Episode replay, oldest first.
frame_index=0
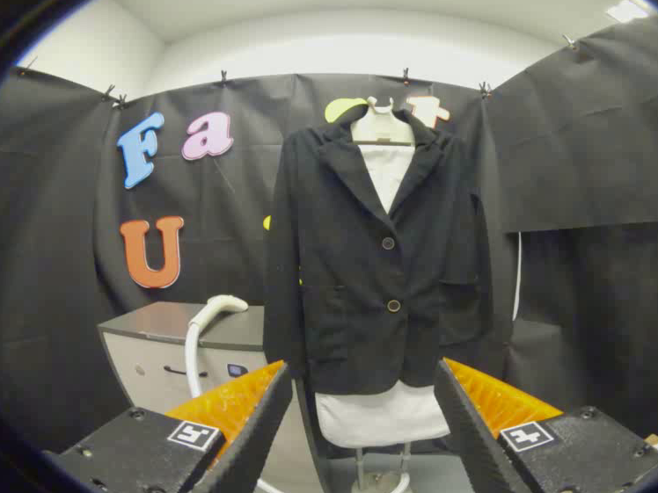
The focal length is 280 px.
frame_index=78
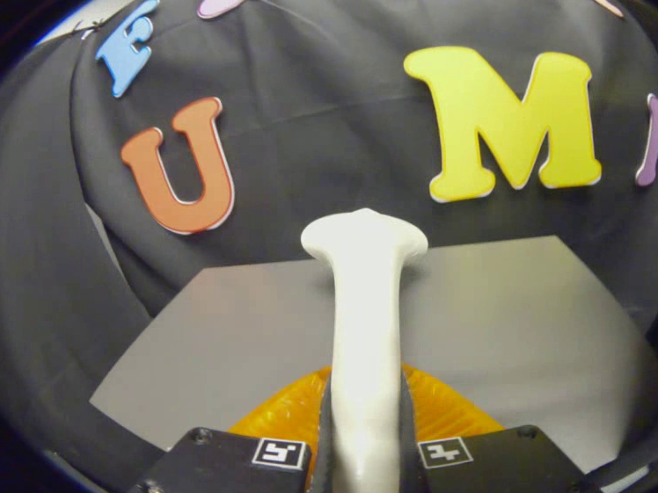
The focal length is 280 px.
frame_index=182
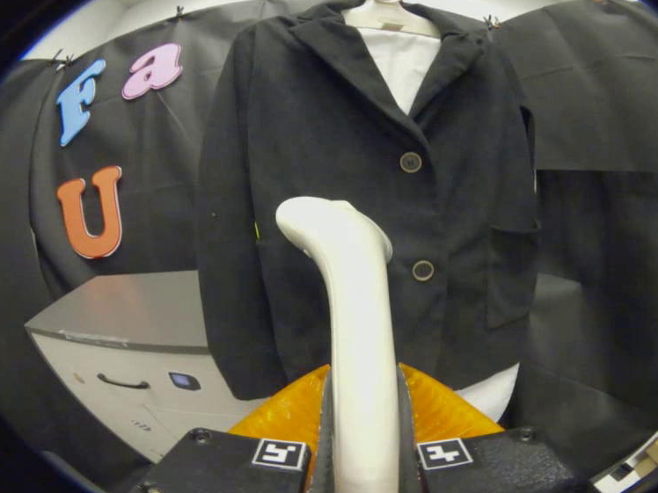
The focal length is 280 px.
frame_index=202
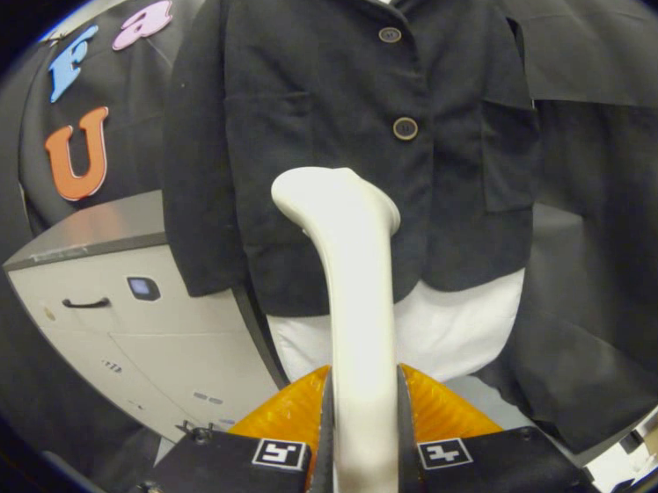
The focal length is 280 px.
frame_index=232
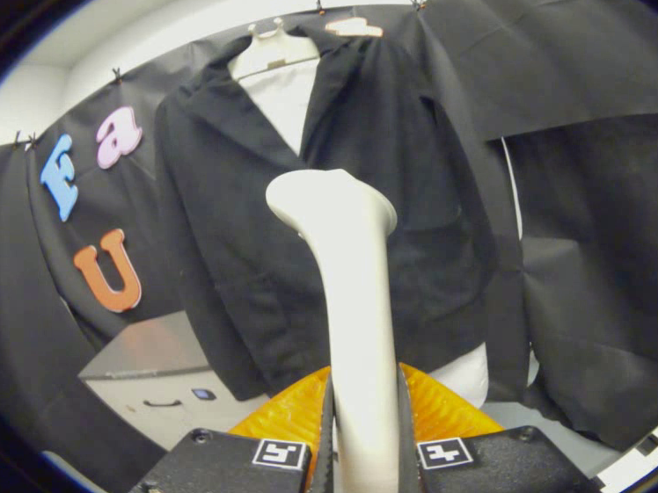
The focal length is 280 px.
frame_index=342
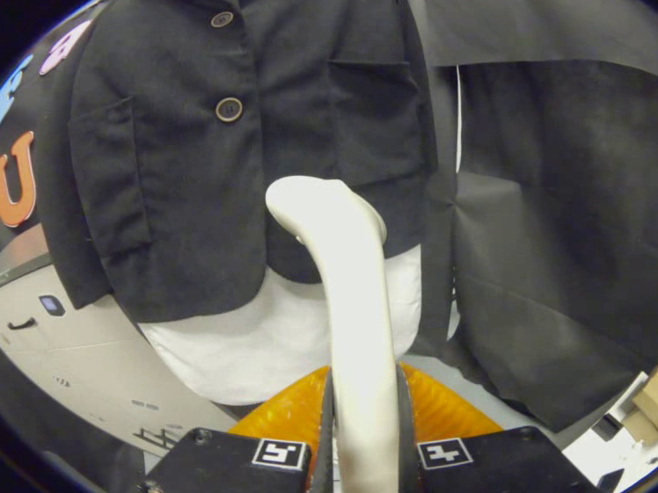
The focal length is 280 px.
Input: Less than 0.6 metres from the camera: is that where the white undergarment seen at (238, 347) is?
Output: yes
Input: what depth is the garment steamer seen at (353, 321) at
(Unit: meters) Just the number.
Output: 0.128
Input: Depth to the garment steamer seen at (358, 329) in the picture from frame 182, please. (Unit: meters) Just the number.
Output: 0.125
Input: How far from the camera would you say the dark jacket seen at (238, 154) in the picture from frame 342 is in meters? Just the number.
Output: 0.219
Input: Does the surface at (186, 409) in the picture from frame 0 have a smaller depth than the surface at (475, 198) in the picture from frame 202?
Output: yes
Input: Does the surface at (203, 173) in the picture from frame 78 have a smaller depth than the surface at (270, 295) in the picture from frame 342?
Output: no
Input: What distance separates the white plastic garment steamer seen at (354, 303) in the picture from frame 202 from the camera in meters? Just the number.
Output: 0.130
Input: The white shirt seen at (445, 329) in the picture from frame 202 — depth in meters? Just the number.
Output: 0.316
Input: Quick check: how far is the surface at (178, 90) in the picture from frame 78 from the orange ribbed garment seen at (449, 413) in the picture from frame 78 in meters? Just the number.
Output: 0.629
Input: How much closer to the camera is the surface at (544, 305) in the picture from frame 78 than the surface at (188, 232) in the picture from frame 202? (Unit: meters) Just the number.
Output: 0.055
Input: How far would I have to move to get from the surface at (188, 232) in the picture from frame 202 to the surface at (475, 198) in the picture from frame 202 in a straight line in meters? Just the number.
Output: 0.291
